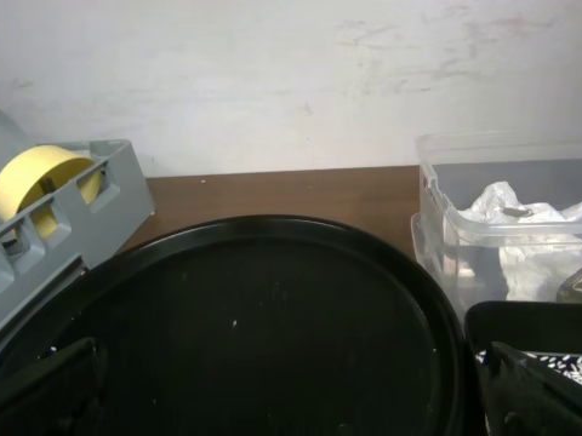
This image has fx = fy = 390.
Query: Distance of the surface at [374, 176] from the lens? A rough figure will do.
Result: Estimated at 58cm.
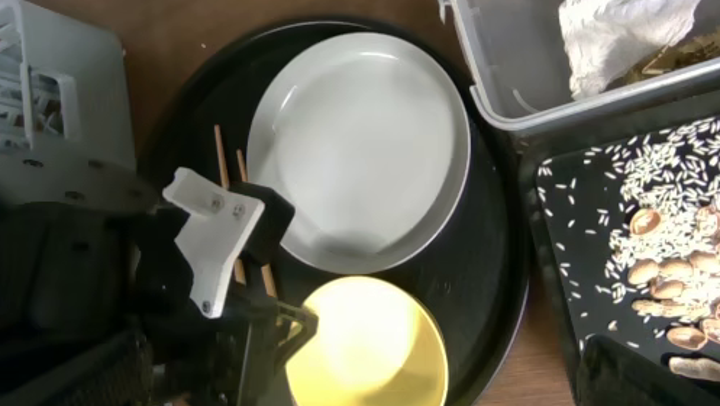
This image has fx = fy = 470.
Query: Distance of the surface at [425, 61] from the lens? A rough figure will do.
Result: Estimated at 35cm.
